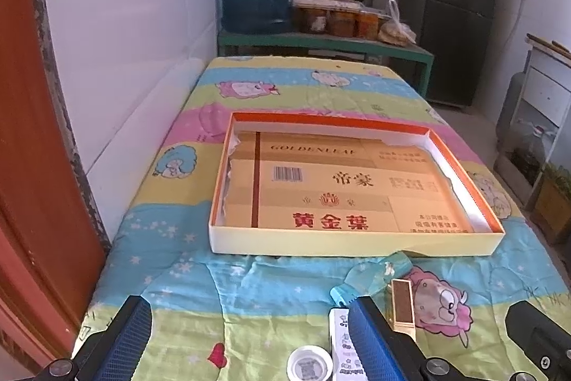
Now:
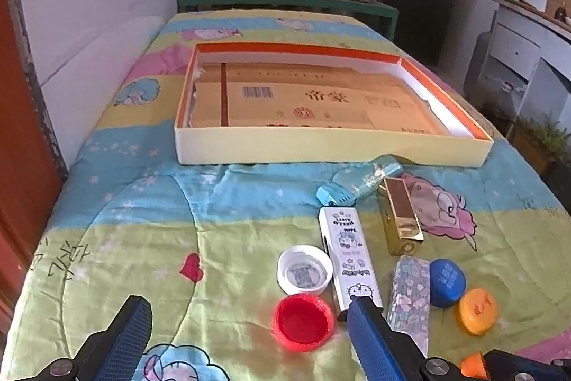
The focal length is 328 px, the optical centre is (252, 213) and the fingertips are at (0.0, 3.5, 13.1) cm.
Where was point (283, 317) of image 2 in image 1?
out of view
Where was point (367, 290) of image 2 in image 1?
out of view
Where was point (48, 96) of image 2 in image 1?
[93, 180]
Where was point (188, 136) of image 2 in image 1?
[220, 233]
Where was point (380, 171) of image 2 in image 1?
[390, 270]
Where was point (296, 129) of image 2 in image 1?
[318, 231]
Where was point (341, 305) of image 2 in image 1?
out of view
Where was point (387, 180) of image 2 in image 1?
[393, 283]
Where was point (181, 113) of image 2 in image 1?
[216, 202]
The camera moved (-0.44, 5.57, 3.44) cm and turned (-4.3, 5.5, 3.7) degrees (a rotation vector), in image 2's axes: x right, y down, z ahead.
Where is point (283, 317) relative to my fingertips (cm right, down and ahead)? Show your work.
In image 1: out of view, so can't triangulate
Depth: about 16.3 cm
Right of the camera: about 1.6 cm
Down from the camera: about 5.4 cm
From the fingertips = (right, down, depth) - fingertips = (1.6, 5.4, 16.3) - (0.0, 3.5, 13.1) = (1.6, 1.9, 3.2) cm
Would closing now pinch that exact spot? no
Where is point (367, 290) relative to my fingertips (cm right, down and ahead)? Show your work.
In image 1: out of view, so can't triangulate
Depth: about 17.1 cm
Right of the camera: about 6.4 cm
Down from the camera: about 4.3 cm
From the fingertips = (right, down, depth) - fingertips = (6.4, 4.3, 17.1) - (0.0, 3.5, 13.1) = (6.4, 0.8, 4.0) cm
Would closing now pinch that exact spot? no
